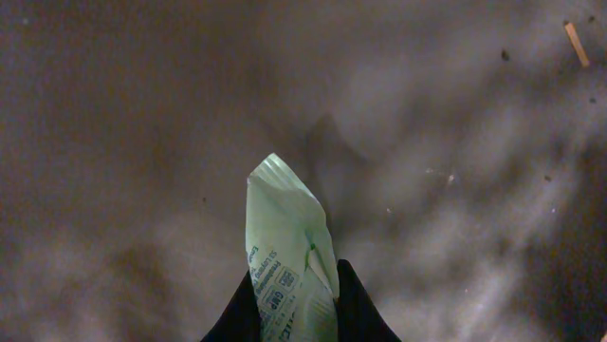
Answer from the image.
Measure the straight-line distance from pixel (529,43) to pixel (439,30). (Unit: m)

0.027 metres

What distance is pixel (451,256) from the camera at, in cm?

10.3 centimetres

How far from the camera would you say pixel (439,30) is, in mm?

91 millimetres

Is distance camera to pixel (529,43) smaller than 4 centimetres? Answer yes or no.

No

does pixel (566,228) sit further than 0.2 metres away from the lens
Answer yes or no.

No

